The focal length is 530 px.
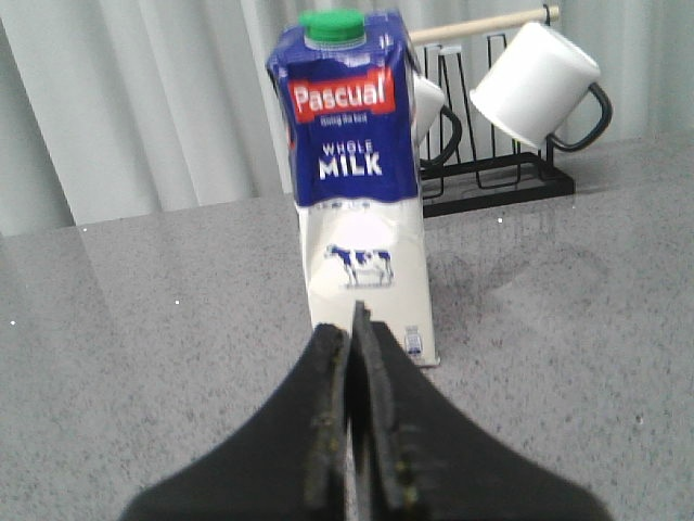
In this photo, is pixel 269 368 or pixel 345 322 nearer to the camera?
pixel 345 322

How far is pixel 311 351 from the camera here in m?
0.104

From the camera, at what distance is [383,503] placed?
67 millimetres

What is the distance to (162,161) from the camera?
72.7cm

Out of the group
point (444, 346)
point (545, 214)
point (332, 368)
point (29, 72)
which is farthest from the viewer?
point (29, 72)

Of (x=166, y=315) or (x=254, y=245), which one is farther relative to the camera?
(x=254, y=245)

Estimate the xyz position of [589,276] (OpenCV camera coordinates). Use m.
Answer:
(0.181, 0.030, 0.402)

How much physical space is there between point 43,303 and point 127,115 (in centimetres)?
28.6

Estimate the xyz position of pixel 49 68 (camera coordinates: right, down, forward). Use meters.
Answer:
(-0.373, -0.209, 0.670)

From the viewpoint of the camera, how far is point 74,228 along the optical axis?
74.5cm

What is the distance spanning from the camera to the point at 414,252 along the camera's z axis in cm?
30.0

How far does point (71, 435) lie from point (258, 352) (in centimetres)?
12.5

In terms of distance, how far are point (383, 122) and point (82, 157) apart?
1.913 feet

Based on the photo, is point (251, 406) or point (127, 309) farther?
point (127, 309)

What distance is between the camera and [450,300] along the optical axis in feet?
1.326

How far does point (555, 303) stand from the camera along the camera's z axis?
376 millimetres

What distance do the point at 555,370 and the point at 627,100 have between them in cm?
54.1

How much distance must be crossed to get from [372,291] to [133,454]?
0.540ft

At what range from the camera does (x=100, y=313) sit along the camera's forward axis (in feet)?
1.589

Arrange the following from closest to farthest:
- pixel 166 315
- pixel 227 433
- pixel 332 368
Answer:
1. pixel 332 368
2. pixel 227 433
3. pixel 166 315

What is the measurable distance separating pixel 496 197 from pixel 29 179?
61.4 cm

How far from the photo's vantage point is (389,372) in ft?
0.305

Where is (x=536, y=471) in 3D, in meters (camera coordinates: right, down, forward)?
(0.022, 0.028, 0.064)
